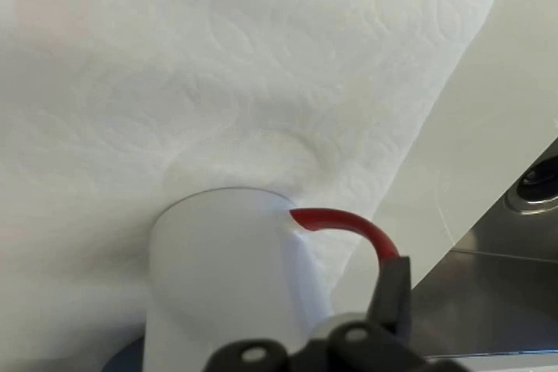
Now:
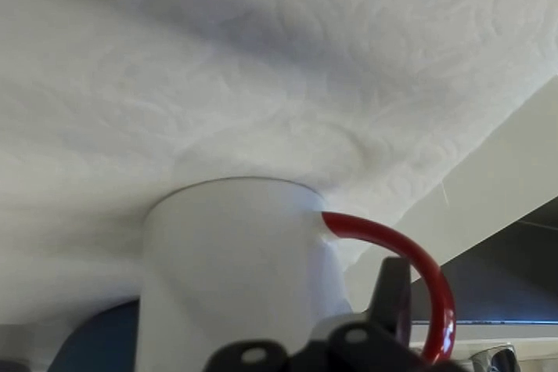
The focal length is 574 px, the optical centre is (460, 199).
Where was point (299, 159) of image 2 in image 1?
[263, 165]
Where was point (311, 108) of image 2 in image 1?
[261, 114]
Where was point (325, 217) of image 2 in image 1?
[293, 213]
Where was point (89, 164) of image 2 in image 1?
[96, 184]
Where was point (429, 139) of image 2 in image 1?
[368, 135]
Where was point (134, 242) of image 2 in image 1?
[143, 262]
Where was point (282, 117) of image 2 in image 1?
[240, 125]
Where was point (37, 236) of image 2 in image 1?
[64, 261]
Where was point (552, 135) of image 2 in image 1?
[477, 123]
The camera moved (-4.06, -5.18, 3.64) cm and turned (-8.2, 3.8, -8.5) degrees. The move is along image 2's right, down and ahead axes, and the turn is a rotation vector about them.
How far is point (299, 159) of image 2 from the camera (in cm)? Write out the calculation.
In image 1: (263, 165)
Lens distortion: small
With the camera's turn undone = (263, 165) rotated by (8.2, -3.8, 8.5) degrees = (228, 46)
Disparity in y = 46 − 159 = -113 px
Pixels from centre = 46 − 199 = -153 px
Depth = (focal length × move down − pixels from centre × move ahead) ÷ disparity = (574 × (-5.18) − (-153) × 3.64) ÷ (-113) = (-2973.32 − (-556.92)) ÷ (-113) = -2416.4 ÷ (-113) = 21.4 cm
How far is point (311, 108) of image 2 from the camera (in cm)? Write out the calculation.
In image 1: (261, 114)
Lens distortion: small
With the camera's turn undone = (261, 114) rotated by (8.2, -3.8, 8.5) degrees = (231, -9)
Disparity in y = -9 − 108 = -117 px
Pixels from centre = -9 − 199 = -208 px
Depth = (focal length × move down − pixels from centre × move ahead) ÷ disparity = (574 × (-5.18) − (-208) × 3.64) ÷ (-117) = (-2973.32 − (-757.12)) ÷ (-117) = -2216.2 ÷ (-117) = 18.9 cm
